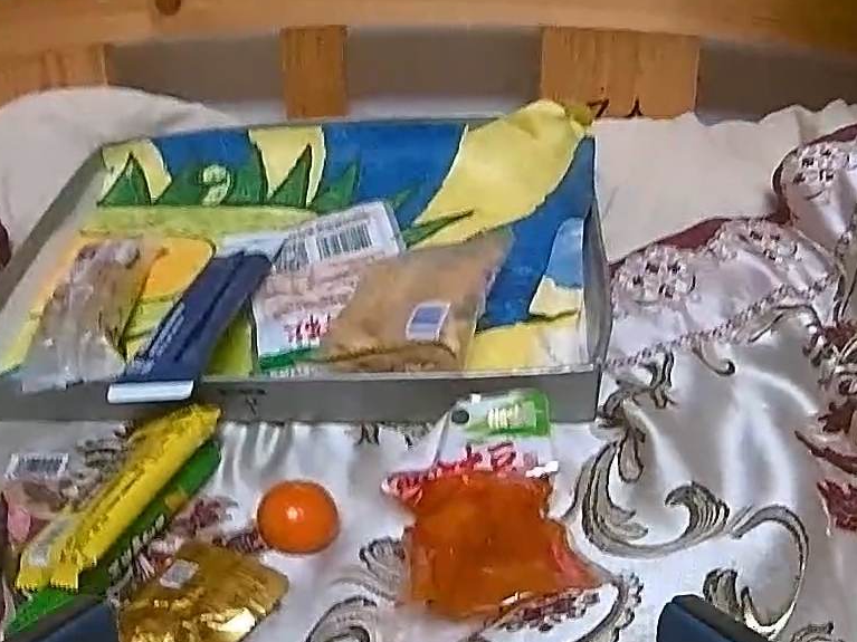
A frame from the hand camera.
Which of the gold packet at pixel (189, 621) or the orange ball leaves more empty space between itself and the bottom of the image?
(A) the gold packet
(B) the orange ball
Answer: B
In a selfie-style mirrored version of this photo, is the orange ball on the left side?
(A) no
(B) yes
Answer: A
